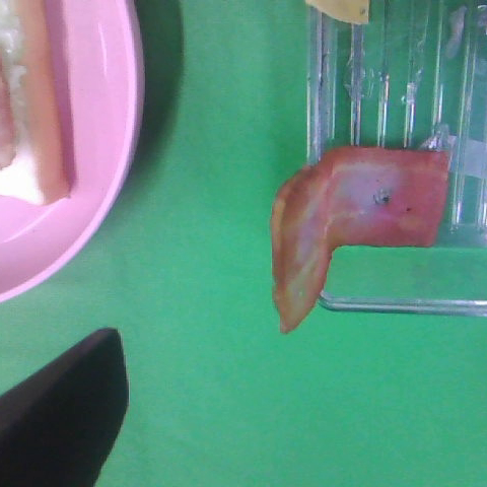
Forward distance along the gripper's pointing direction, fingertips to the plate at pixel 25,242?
10.8cm
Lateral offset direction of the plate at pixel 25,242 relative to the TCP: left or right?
left
